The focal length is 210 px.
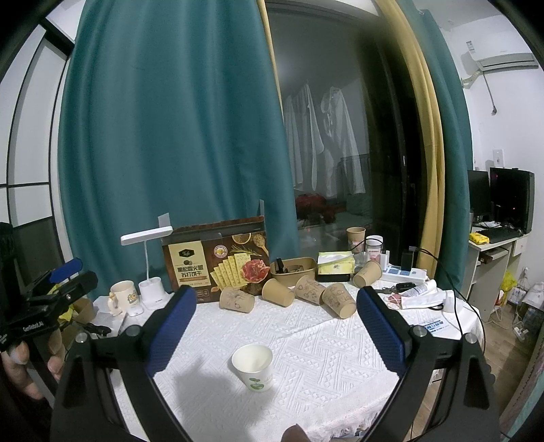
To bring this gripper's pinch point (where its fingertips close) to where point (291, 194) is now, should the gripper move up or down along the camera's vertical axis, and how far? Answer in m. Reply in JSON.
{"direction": "up", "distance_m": 0.145}

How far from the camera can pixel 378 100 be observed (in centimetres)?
102.3

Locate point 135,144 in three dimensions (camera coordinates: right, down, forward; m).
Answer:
(-0.485, -0.289, 0.566)

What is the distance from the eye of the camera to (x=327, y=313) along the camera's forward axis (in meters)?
0.522

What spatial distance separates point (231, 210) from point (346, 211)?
87.9 cm

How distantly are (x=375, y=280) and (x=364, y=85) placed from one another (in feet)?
4.172

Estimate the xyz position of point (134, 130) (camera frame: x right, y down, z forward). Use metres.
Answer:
(-0.490, -0.338, 0.552)

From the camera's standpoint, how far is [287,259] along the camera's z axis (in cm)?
77.9

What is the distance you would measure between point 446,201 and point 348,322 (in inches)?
33.92

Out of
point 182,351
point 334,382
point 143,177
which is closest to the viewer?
point 334,382

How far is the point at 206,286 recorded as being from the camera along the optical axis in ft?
2.041

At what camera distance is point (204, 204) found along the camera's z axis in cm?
68.9

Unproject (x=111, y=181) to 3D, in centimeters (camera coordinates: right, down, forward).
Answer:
(-59.1, -16.4, 56.8)

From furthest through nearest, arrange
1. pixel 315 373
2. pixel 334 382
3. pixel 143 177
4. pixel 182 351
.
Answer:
pixel 143 177, pixel 182 351, pixel 315 373, pixel 334 382

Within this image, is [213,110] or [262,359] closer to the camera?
[262,359]

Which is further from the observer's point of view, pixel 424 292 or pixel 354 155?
pixel 354 155

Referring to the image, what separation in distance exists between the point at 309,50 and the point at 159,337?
4.827 ft

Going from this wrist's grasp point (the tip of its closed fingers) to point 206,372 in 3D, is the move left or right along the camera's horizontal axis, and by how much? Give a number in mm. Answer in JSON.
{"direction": "left", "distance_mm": 147}

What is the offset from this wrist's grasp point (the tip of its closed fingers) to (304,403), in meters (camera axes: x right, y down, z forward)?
(0.050, 0.271, 0.135)

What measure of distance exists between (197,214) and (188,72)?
1.733 ft

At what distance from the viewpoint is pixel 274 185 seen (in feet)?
2.229

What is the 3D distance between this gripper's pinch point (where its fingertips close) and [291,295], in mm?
491

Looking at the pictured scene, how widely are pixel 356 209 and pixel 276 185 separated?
35.18 inches

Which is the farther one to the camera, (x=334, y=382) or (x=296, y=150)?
(x=296, y=150)

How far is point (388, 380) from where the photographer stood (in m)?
0.267

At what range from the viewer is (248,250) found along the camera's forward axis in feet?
2.060

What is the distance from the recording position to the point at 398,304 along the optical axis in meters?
0.477
